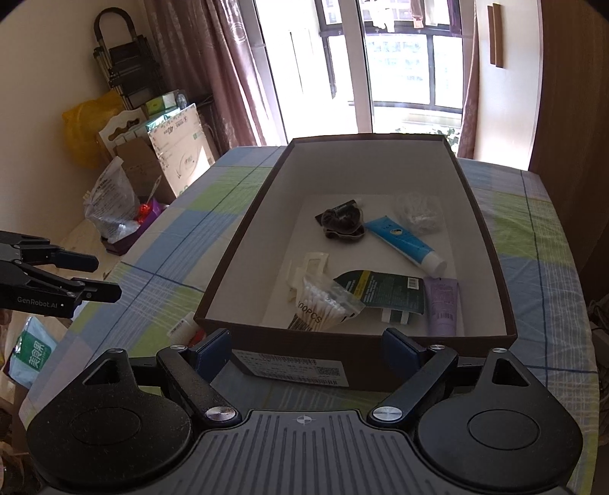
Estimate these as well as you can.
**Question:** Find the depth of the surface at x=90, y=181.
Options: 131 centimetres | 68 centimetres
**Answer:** 131 centimetres

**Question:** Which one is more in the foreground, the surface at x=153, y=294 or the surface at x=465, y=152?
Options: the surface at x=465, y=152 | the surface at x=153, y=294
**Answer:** the surface at x=153, y=294

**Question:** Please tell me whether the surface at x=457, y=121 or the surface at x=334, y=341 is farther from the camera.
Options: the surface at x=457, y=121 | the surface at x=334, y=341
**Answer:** the surface at x=457, y=121

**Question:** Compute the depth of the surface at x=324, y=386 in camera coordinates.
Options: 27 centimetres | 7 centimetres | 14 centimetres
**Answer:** 27 centimetres

